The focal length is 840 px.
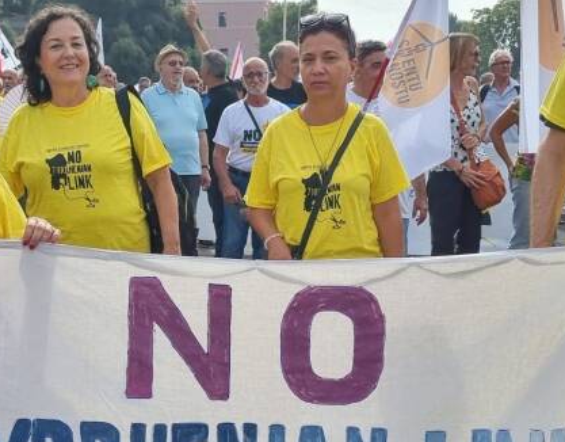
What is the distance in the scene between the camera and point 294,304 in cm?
243

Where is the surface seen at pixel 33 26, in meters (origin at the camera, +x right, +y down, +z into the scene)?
(-0.99, -0.78, 3.32)

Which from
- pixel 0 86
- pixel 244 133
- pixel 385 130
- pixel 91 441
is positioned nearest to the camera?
pixel 91 441

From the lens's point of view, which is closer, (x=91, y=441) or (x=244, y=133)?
(x=91, y=441)

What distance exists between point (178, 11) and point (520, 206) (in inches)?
1762

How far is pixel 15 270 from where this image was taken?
7.65 ft

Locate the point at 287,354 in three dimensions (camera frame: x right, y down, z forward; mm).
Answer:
(15, 383, 2413)

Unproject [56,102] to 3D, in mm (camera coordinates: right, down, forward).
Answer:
(-898, -471, 3303)

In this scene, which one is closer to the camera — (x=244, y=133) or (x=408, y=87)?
(x=408, y=87)

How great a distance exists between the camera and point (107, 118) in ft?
10.8

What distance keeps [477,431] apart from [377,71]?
128 inches

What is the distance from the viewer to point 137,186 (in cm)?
332

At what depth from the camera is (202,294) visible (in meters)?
2.42

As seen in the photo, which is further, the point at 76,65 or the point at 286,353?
the point at 76,65

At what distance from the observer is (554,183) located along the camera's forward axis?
8.87 feet

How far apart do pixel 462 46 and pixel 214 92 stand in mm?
3143

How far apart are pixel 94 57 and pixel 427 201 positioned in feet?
8.80

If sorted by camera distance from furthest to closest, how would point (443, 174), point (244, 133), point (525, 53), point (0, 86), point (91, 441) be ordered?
point (0, 86) → point (244, 133) → point (443, 174) → point (525, 53) → point (91, 441)

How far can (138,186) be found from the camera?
10.9ft

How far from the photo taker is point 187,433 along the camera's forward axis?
2.38 m

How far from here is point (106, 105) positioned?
3325mm

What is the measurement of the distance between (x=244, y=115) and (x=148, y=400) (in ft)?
14.8

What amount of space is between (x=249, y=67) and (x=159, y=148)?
143 inches
